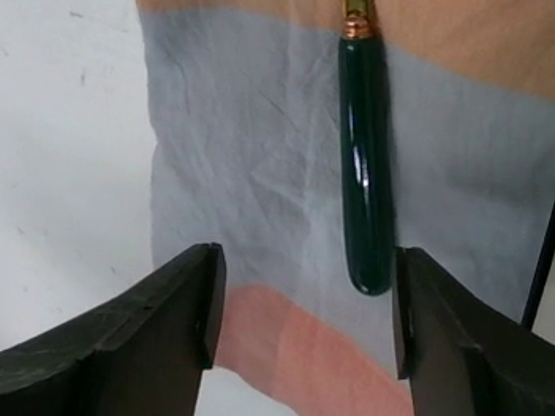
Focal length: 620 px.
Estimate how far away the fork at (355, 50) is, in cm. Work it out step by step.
Real size ≈ 1.1 cm
Endpoints: (339, 51), (383, 49)
Size in the image = √((383 − 339)² + (51 − 49)²) = 44 px
Distance from the camera = focal length × real size ÷ size in the image = 620 × 1.1 ÷ 44 = 15.5 cm
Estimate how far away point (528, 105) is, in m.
0.137
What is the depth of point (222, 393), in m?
0.292
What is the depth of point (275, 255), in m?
0.211
